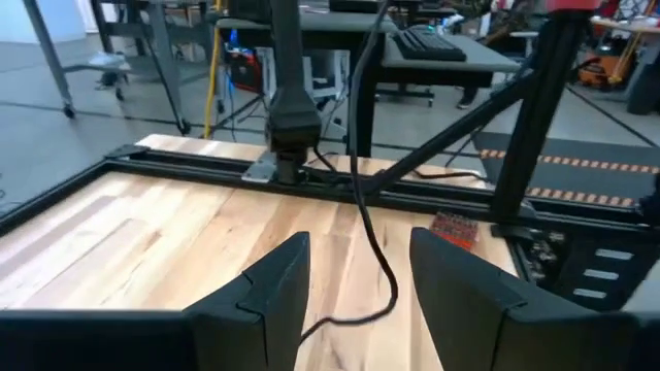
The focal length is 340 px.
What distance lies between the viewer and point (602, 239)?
0.510 metres

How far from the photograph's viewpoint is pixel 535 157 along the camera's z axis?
0.474 metres

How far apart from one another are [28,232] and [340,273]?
46.0cm

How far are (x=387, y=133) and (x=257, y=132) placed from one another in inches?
42.17

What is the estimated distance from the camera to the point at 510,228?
519mm

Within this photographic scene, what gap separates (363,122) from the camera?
96.5cm

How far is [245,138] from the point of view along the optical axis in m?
2.665

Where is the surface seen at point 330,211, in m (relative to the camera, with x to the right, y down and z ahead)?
(-0.004, 0.038, 0.552)

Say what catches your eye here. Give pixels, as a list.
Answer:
- wire (370, 231)

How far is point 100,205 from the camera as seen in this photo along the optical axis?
54.4cm

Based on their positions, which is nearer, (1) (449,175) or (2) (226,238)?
(2) (226,238)

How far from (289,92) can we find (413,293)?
0.339 metres

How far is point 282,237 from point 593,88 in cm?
485.3

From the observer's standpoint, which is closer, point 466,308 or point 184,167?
point 466,308

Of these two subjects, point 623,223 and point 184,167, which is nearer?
point 623,223

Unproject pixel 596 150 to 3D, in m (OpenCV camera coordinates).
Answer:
(2.045, -0.291, 2.561)

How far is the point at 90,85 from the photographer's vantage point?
3543 millimetres

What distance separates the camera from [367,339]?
35.7 cm
